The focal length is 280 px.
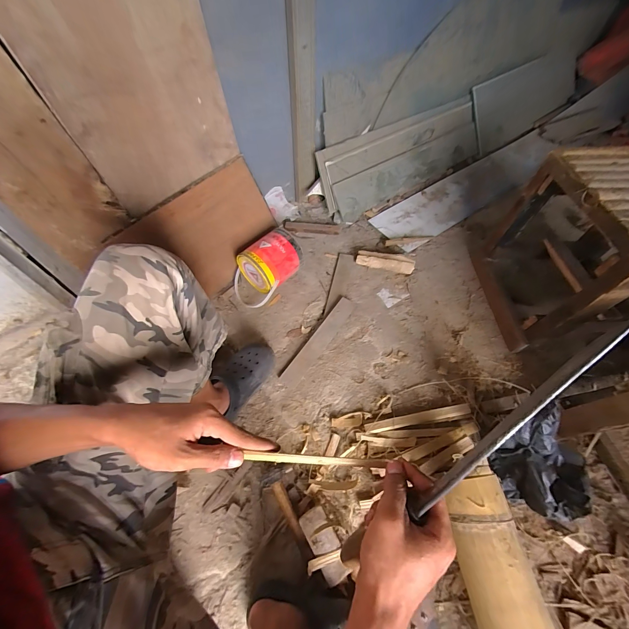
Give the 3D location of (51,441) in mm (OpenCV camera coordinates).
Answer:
(-263, 127, 281)

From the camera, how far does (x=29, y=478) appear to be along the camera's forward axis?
34.0cm

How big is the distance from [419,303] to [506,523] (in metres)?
0.587

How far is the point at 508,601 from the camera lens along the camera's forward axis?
45.0 centimetres

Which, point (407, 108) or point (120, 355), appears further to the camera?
point (407, 108)

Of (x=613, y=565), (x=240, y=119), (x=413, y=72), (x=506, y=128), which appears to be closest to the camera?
(x=613, y=565)

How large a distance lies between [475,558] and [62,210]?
1.064 m

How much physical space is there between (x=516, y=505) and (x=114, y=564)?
0.764m

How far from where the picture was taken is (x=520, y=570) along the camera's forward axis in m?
0.465

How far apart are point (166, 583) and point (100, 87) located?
32.73 inches

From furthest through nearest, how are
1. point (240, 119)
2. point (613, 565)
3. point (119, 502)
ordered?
point (240, 119), point (613, 565), point (119, 502)

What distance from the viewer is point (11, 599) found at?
0.246m

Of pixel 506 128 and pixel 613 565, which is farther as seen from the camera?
pixel 506 128

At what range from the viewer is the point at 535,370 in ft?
2.732

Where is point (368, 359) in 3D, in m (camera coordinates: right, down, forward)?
(0.158, 0.132, 0.819)

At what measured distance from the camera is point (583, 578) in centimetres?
56.2

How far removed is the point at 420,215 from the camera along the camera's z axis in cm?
115.0

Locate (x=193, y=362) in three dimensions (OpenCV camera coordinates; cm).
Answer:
(-19.8, 7.8, 45.9)

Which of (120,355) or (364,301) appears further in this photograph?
(364,301)

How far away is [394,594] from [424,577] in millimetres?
28

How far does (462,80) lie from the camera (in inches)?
49.31

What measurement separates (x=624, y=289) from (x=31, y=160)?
3.955 feet

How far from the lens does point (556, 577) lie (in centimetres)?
56.3
